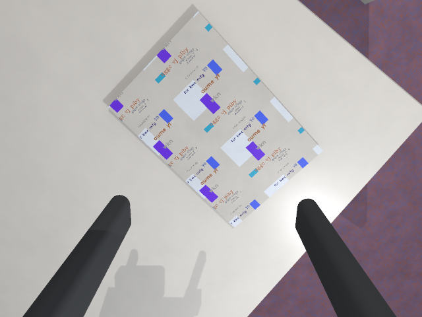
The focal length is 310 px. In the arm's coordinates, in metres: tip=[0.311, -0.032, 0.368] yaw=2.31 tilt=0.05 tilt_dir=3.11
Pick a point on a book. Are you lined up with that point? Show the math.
Book: pixel (215, 122)
Where the gripper would land: (208, 124)
Error right in the picture ≈ 0.009 m
Error up in the picture ≈ 0.003 m
Picture right, in the arm's axes = (cos(yaw), sin(yaw)) = (cos(2.31), sin(2.31)) = (-0.674, 0.739)
Picture up, in the arm's axes = (-sin(yaw), cos(yaw)) = (-0.739, -0.674)
Move = error right * picture right + error up * picture up = 0.009 * (-0.674, 0.739) + 0.003 * (-0.739, -0.674) = (-0.008, 0.005) m
New position = tip + move = (0.311, -0.032) + (-0.008, 0.005) = (0.303, -0.027) m
Distance to move = sqrt((-0.008)^2 + 0.005^2) = 0.009 m
Lined up (within 0.02 m)? 0.009 < 0.02, so yes
